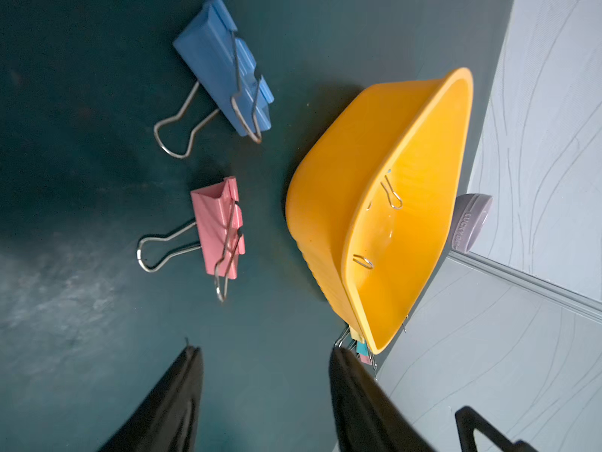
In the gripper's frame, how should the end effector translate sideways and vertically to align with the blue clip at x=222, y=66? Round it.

0.02 m left; 0.09 m up

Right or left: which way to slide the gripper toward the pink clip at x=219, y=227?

left

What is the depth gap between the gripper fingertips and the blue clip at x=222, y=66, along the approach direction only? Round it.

around 0.06 m

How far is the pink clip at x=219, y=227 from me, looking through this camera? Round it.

around 0.14 m

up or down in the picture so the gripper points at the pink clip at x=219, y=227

up

